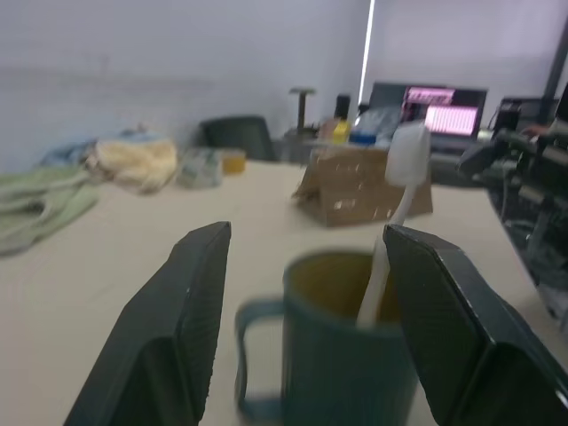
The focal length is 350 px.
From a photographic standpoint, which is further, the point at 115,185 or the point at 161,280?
the point at 115,185

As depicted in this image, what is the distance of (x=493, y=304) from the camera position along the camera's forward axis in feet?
0.208

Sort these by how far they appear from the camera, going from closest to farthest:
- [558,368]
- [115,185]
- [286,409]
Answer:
[558,368]
[286,409]
[115,185]

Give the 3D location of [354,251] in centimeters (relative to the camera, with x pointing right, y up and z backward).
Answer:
(4.3, -2.2, -21.0)

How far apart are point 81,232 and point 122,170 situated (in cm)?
29.1

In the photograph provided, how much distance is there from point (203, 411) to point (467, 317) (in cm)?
5.6

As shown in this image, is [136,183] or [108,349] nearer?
[108,349]

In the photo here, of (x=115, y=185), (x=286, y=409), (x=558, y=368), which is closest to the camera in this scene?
(x=558, y=368)

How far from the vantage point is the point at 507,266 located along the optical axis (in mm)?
435

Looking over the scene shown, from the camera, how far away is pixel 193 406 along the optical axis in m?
0.067

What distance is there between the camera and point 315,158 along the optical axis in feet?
1.708

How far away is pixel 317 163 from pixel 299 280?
1.103 feet

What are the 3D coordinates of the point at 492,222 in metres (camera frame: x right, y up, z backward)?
(0.352, -0.014, -0.585)

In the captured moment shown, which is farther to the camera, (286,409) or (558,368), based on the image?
(286,409)

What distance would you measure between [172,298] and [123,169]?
73.7 centimetres

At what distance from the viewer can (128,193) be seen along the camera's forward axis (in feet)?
2.050

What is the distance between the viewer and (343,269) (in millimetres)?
208

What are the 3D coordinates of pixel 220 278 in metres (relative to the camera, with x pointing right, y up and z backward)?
(-0.015, -0.015, -0.084)

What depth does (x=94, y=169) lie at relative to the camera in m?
0.668

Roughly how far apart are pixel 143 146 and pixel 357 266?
67.8cm

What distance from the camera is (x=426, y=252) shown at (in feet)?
0.249

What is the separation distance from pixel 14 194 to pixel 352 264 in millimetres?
539

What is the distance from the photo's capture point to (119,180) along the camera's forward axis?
0.693 metres
